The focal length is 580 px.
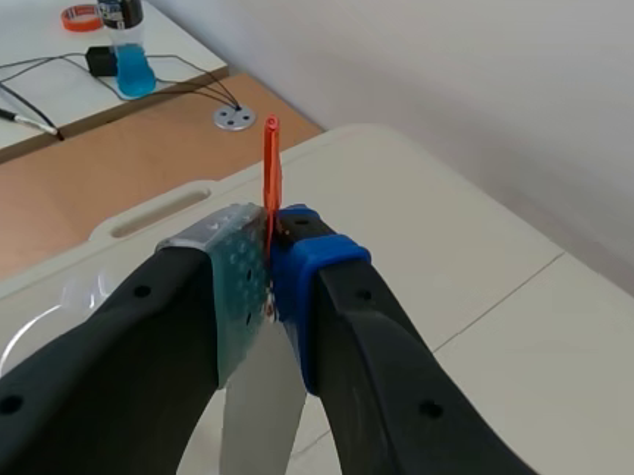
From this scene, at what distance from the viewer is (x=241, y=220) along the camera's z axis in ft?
0.386

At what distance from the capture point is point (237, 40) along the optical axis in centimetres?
109.3

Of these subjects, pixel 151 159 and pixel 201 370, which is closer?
pixel 201 370

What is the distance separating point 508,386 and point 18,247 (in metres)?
0.679

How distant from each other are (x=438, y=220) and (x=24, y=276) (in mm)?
376

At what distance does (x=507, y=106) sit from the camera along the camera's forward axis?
2.205ft

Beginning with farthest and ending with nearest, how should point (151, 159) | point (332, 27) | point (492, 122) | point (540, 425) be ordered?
point (151, 159)
point (332, 27)
point (492, 122)
point (540, 425)

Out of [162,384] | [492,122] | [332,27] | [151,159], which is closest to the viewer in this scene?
[162,384]

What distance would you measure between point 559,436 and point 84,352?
0.416m

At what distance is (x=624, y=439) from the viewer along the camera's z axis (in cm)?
41.2

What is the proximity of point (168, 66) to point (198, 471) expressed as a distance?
2.916ft

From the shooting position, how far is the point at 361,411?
0.249ft

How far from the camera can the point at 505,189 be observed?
28.96 inches

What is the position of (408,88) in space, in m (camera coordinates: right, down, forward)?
(0.127, -0.207, 0.788)

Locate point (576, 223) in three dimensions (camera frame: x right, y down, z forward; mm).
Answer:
(307, -17, 674)

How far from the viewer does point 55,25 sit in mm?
1202

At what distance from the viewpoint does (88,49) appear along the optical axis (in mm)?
1065

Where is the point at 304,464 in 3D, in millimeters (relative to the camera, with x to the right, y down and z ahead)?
(-8, 154, 397)

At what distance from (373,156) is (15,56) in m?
0.870

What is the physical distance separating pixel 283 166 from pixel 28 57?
2.600 feet

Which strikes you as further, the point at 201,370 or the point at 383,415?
the point at 201,370

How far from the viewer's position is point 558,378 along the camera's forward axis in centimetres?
44.3
